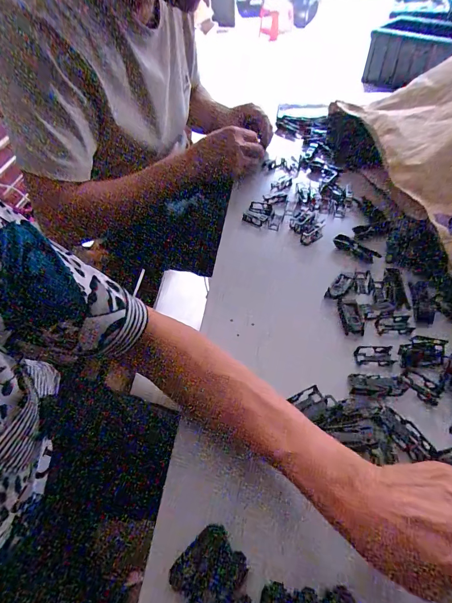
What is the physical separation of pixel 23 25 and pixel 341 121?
567 mm

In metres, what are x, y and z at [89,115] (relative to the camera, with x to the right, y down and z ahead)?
(-0.210, -0.285, 0.503)

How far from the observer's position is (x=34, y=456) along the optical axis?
264 millimetres

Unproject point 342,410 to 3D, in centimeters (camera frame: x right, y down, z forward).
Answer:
(11.3, 10.6, 31.7)

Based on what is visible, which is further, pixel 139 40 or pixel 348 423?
pixel 139 40

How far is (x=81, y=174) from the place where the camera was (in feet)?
1.611

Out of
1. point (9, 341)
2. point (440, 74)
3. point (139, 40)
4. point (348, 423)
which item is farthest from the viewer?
point (440, 74)

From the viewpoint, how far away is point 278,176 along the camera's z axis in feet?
2.054

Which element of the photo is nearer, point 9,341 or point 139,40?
point 9,341

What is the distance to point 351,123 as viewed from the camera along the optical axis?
659 mm

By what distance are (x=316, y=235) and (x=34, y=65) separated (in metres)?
0.451

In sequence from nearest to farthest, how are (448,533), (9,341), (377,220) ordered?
(448,533)
(9,341)
(377,220)

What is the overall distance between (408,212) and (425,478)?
1.214 ft

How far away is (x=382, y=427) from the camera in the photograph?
0.309 metres

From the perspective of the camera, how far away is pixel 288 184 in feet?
1.998

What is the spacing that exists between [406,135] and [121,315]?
1.749 ft

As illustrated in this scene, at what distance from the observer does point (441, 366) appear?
34.4 centimetres

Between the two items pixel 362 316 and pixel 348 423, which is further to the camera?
pixel 362 316

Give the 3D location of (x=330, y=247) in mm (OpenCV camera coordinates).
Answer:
(154, -80, 482)

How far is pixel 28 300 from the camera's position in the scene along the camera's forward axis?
232 millimetres

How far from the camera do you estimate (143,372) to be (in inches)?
11.25

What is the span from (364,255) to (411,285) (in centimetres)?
7.6

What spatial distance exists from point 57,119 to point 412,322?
547 mm
